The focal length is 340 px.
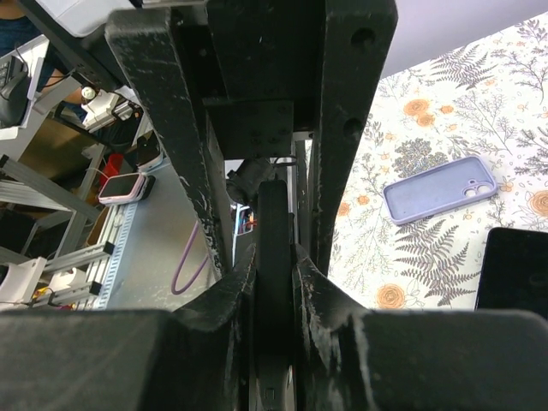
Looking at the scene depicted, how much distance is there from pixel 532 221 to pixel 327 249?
41.4 centimetres

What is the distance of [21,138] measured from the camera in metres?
2.08

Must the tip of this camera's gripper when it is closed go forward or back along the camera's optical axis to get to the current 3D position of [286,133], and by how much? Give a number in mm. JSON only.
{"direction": "forward", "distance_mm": 19}

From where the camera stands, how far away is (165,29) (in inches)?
3.93

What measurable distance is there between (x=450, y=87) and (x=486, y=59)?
0.266 feet

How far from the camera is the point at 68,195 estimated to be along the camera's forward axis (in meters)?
2.24

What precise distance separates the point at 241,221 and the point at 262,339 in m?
0.59

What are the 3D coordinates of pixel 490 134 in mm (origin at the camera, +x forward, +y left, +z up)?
(521, -334, 117)

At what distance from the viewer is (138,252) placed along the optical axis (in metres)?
0.79

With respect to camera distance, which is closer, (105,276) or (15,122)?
(15,122)

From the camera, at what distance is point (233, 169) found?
0.55 m

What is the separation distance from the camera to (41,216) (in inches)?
103.40

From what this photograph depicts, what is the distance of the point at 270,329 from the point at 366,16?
0.322ft

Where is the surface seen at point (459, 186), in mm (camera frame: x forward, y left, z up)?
(498, -272, 34)

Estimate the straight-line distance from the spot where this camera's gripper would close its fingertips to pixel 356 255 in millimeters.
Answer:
397

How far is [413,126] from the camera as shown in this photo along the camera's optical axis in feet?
1.98

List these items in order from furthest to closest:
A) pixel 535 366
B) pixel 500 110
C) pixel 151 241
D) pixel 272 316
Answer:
pixel 151 241 > pixel 500 110 > pixel 272 316 > pixel 535 366

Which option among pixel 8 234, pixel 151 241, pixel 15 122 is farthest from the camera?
pixel 8 234

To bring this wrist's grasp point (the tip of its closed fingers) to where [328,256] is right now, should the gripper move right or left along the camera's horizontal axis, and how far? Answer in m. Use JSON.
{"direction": "right", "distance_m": 0.025}

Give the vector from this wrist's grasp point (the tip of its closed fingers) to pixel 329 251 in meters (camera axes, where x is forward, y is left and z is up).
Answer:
(0.003, -0.025, 0.000)

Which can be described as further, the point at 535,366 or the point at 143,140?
the point at 143,140

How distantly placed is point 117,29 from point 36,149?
3.44 meters

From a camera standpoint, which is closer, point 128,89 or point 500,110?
point 128,89

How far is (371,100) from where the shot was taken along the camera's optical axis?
0.12m

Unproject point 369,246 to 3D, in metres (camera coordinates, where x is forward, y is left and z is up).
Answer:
(0.522, -0.143, -0.058)

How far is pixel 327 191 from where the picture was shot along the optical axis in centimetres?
13.8

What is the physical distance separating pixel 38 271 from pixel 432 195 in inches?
39.44
